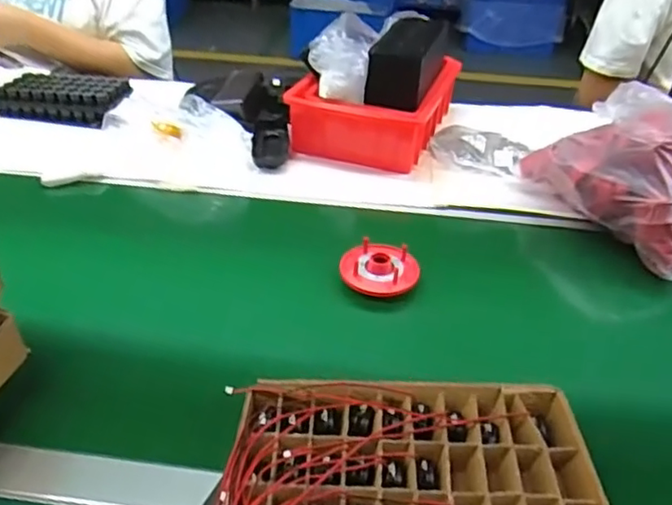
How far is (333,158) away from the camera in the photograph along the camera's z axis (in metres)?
0.878

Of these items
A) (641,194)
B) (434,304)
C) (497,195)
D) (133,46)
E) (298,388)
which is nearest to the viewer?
(298,388)

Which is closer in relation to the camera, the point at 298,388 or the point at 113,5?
the point at 298,388

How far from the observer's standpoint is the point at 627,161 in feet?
2.289

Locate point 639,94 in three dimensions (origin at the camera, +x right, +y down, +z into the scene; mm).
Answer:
(388, -202, 781)

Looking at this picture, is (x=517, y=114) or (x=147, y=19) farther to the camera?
(x=147, y=19)

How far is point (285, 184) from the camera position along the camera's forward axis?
2.758 feet

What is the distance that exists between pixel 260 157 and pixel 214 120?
4.52 inches

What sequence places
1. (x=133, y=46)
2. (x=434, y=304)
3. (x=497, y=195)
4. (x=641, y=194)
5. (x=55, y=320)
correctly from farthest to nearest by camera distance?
1. (x=133, y=46)
2. (x=434, y=304)
3. (x=497, y=195)
4. (x=641, y=194)
5. (x=55, y=320)

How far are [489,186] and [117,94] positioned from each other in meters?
0.607

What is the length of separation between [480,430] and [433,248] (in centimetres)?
50.9

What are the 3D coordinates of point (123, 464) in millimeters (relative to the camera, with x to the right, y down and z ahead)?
(-179, 178, 513)

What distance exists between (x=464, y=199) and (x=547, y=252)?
0.448 feet

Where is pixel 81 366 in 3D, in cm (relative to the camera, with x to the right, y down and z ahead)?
(-25.7, 11.6, 61.7)

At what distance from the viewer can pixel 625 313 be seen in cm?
74.0

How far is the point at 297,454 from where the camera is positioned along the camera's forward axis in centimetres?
43.6

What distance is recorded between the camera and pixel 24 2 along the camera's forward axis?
124.0cm

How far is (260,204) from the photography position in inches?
34.13

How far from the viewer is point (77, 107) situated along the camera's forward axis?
3.173ft

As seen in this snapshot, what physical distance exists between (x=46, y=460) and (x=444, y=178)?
1.940 feet

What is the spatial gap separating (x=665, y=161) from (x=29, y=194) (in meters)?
0.774

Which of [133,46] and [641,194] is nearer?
[641,194]

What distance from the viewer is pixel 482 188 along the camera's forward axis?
0.822 meters
